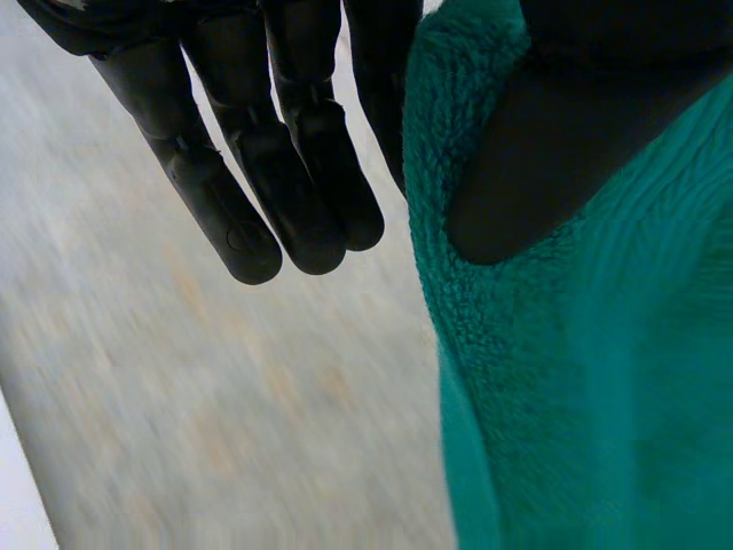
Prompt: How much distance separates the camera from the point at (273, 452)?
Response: Somewhere near 46.5 cm.

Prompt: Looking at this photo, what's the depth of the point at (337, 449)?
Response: The depth is 46.3 cm.

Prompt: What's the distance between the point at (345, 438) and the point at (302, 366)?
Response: Roughly 8.7 cm in a straight line.

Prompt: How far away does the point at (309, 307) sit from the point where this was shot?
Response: The camera is 49.5 cm from the point at (309, 307).

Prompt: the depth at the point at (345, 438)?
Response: Looks like 46.5 cm.

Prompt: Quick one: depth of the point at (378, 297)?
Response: Roughly 49.7 cm from the viewpoint.

